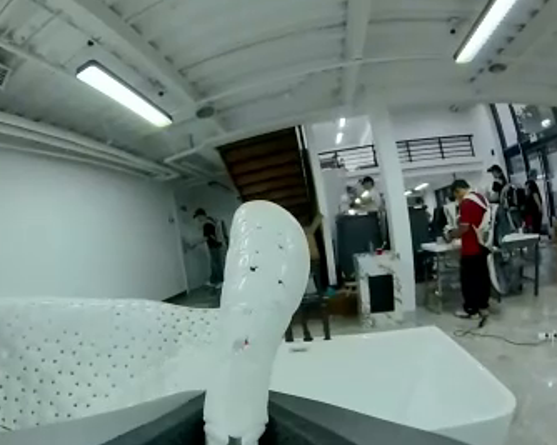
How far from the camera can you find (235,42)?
2.039m

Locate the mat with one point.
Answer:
(75, 355)

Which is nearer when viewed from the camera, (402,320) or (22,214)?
(22,214)

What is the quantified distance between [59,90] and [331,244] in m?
3.456

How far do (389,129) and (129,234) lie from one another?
12.405 ft

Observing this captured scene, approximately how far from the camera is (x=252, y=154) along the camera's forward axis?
13.230 ft

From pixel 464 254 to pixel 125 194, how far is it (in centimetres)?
432.2

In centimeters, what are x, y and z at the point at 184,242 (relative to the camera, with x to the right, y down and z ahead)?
(-170.7, 33.6, 438.7)

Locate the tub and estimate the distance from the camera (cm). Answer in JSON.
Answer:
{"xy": [409, 379], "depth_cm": 77.2}

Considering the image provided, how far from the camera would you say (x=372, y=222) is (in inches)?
128.58

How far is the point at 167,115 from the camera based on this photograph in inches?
92.49

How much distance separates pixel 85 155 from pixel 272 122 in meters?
2.383

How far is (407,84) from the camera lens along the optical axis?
3.095 m

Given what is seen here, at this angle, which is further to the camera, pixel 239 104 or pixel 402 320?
pixel 239 104

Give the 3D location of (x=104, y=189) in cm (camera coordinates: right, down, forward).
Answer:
(-231.0, -53.1, 295.6)

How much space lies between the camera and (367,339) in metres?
1.183

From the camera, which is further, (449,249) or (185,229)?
(185,229)

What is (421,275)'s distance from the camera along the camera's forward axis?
3.207m

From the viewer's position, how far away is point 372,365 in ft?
3.006
